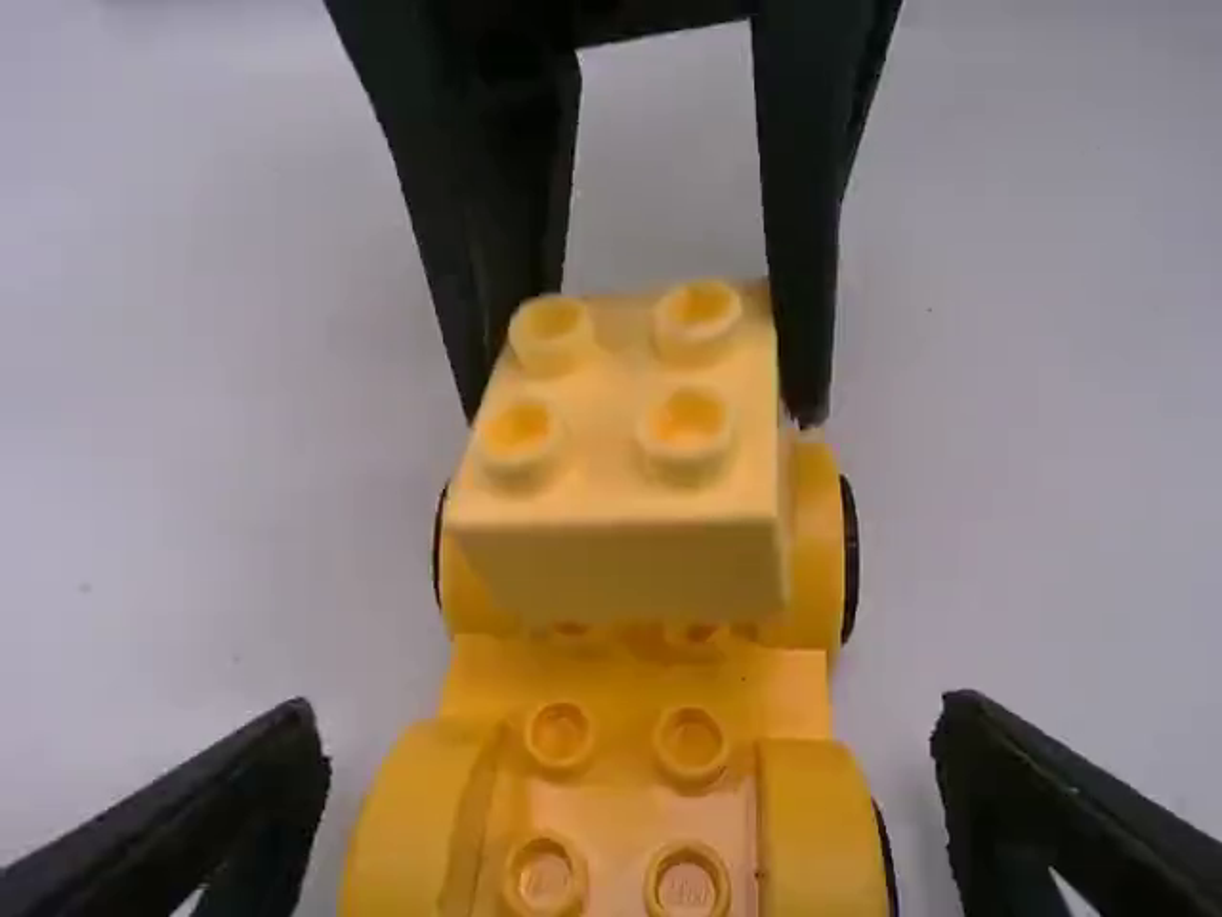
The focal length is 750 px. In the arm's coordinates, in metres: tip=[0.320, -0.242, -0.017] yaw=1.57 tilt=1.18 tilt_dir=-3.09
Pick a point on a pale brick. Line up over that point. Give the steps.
Pale brick: pixel (621, 568)
Going straight down, the gripper lands at: (631, 736)
Error right in the picture ≈ 0.002 m
Error up in the picture ≈ 0.010 m
Picture right, in the arm's axes = (cos(yaw), sin(yaw)) = (cos(1.57), sin(1.57)) = (0.001, 1.000)
Picture up, in the arm's axes = (-sin(yaw), cos(yaw)) = (-1.000, 0.001)
Move = error right × picture right + error up × picture up = 0.002 × (0.001, 1.000) + 0.010 × (-1.000, 0.001) = (-0.010, 0.002) m
Goal = tip + move = (0.320, -0.242) + (-0.010, 0.002) = (0.310, -0.240) m
Distance to move = √((-0.010)² + 0.002²) = 0.010 m
Lined up already (within 0.02 m)? 0.010 < 0.02, so yes
